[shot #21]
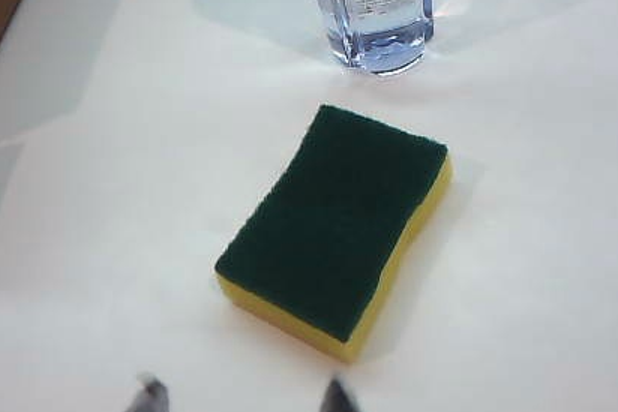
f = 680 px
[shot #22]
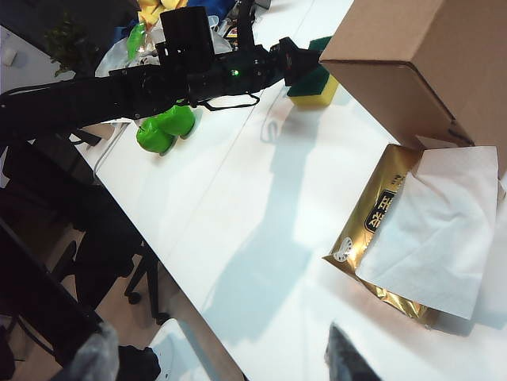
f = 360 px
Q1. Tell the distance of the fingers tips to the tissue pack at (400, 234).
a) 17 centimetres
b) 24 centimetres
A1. b)

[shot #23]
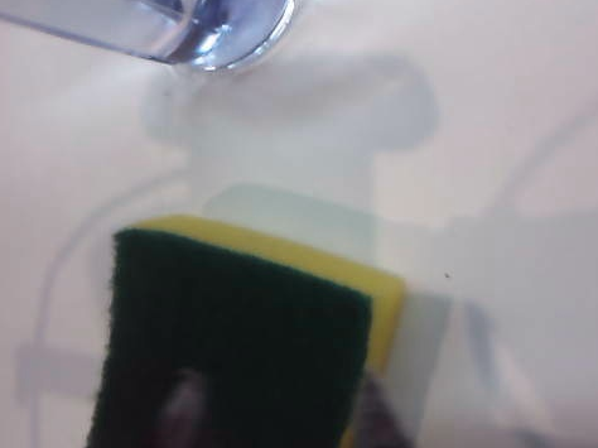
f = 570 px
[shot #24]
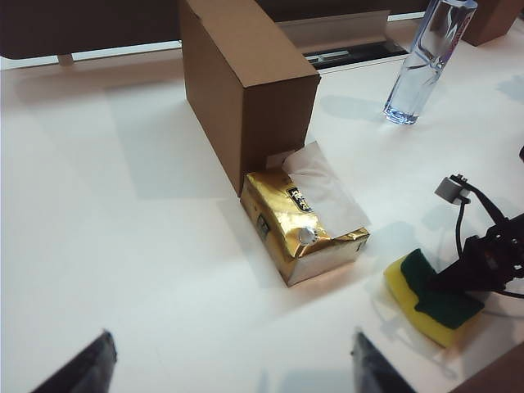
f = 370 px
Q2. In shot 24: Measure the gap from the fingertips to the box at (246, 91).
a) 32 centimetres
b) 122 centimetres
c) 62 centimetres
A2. a)

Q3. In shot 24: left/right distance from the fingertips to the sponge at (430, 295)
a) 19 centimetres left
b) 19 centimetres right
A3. b)

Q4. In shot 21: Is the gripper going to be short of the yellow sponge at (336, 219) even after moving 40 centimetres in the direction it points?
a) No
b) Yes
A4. a)

